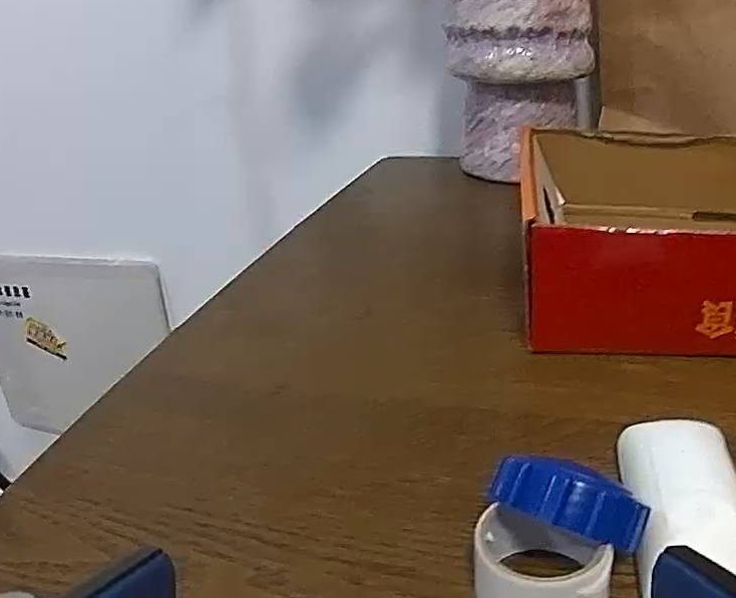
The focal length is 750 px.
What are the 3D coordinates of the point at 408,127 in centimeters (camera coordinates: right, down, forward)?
(4.2, -18.4, 78.8)

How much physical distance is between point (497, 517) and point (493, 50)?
0.460 m

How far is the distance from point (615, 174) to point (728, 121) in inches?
5.74

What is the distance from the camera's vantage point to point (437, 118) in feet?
2.531

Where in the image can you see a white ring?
(540, 583)

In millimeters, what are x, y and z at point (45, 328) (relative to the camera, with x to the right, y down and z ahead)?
(-514, 39, 1114)

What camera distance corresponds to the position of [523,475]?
8.91 inches

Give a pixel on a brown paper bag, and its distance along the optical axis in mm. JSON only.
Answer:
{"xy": [704, 10], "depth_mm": 572}

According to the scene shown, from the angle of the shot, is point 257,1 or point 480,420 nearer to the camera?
point 480,420

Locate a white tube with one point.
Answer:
(690, 532)

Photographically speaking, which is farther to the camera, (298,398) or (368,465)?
(298,398)

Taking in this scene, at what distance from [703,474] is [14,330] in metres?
1.144

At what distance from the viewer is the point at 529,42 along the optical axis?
22.99 inches

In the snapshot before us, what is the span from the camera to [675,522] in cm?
23.1

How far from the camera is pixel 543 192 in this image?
0.457 m

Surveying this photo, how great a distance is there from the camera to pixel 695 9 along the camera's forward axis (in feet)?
1.887

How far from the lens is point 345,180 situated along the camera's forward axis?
840 mm

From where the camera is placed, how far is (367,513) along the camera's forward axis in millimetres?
278

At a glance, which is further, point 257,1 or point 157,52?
point 157,52

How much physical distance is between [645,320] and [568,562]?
0.538 feet

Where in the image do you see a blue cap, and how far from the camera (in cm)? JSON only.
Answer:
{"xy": [566, 496], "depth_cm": 21.4}
